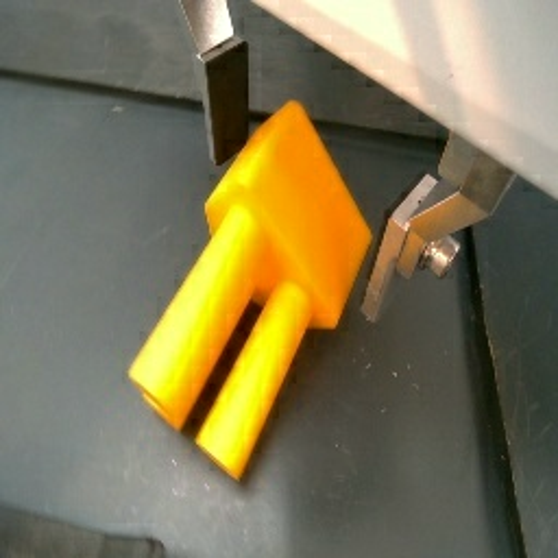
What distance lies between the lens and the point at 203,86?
5.77 inches

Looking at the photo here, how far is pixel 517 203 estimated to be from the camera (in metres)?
0.174

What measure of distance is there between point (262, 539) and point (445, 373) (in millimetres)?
100

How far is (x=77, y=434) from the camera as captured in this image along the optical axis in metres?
0.147

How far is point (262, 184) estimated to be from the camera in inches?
5.00

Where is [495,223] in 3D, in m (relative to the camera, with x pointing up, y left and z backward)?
(0.023, -0.118, -0.178)

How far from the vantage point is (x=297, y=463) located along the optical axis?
142 millimetres

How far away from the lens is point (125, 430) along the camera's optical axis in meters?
0.148

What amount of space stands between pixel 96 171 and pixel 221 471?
170mm

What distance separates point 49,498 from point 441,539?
0.154m

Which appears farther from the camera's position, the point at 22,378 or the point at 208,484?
the point at 22,378

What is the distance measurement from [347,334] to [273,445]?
5.5cm

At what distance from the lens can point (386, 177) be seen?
0.221 meters

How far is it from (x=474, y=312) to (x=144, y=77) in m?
0.246

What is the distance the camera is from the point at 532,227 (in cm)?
16.3

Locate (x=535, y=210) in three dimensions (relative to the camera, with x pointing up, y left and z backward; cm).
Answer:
(2.6, -12.9, -16.6)

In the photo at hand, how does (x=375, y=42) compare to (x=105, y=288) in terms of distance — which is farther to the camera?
(x=105, y=288)

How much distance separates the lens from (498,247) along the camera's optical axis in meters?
0.172

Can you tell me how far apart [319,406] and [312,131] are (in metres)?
0.090

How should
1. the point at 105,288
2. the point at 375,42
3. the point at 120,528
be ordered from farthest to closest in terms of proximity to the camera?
the point at 105,288
the point at 120,528
the point at 375,42

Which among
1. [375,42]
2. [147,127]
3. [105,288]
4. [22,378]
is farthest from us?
[147,127]

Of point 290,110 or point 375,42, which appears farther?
point 290,110

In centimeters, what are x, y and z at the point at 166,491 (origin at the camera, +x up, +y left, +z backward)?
(-6.4, 4.3, -13.7)
